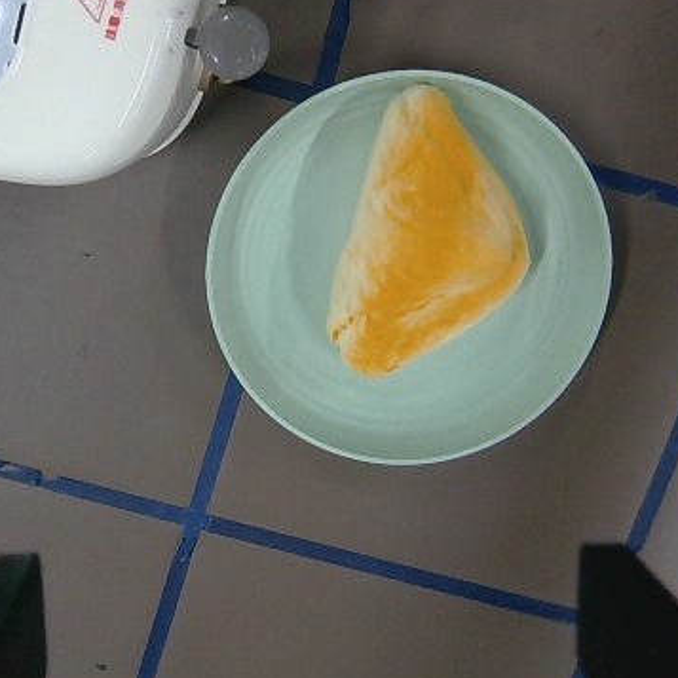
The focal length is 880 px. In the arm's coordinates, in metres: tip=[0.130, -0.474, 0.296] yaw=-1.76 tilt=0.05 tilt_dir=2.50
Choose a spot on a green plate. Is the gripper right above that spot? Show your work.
Green plate: pixel (283, 215)
Going straight down, the gripper lands at: (277, 282)
Offset right in the image ~ 0.004 m
Offset up in the image ~ 0.034 m
Image right, in the arm's axes = (cos(yaw), sin(yaw)) = (cos(-1.76), sin(-1.76)) = (-0.188, -0.982)
Image up, in the arm's axes = (-sin(yaw), cos(yaw)) = (0.982, -0.188)
Move = offset right * image right + offset up * image up = 0.004 * (-0.188, -0.982) + 0.034 * (0.982, -0.188) = (0.033, -0.010) m
Target = tip + move = (0.130, -0.474) + (0.033, -0.010) = (0.163, -0.484) m
Distance to move = sqrt(0.033**2 + (-0.010)**2) = 0.034 m
Lined up (within 0.02 m)? 0.034 >= 0.02, so no
